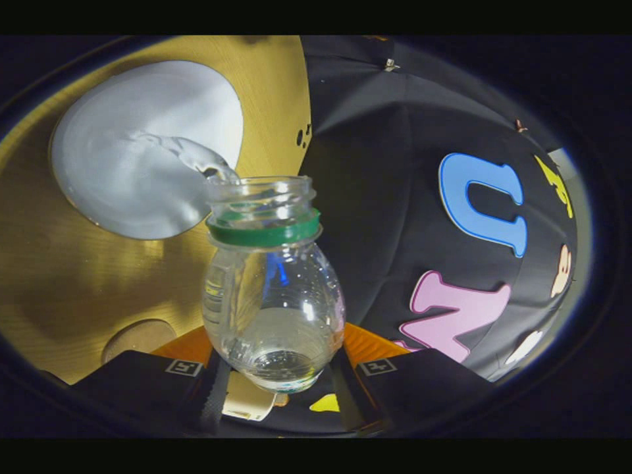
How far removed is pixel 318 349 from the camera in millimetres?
81

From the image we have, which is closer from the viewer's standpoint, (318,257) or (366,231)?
(318,257)

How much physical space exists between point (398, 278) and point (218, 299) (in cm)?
37.9

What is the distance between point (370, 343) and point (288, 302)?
6.6 centimetres

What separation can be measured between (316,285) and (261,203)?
4.3 centimetres

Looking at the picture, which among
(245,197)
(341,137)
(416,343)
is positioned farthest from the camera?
(341,137)

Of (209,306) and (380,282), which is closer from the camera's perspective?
(209,306)

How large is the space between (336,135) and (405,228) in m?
0.361

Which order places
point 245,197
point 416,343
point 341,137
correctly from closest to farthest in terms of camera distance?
1. point 245,197
2. point 416,343
3. point 341,137

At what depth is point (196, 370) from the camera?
5.5cm

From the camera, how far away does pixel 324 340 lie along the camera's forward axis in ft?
0.271

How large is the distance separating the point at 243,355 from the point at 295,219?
2.89 inches

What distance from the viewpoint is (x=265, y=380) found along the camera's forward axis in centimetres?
7.7

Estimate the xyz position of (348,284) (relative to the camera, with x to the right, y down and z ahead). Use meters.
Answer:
(0.070, 0.109, 0.397)

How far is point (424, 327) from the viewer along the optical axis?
33.4cm

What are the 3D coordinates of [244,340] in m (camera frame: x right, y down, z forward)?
(-0.029, 0.051, 0.071)

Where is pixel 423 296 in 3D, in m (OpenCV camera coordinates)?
(0.237, 0.132, 0.353)

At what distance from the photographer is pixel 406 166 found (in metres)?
0.431

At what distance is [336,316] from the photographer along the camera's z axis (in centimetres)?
8.8

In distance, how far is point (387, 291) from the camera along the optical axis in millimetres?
376

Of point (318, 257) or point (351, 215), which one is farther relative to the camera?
point (351, 215)

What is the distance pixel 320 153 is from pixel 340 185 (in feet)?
0.436

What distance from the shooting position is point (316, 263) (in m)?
0.084
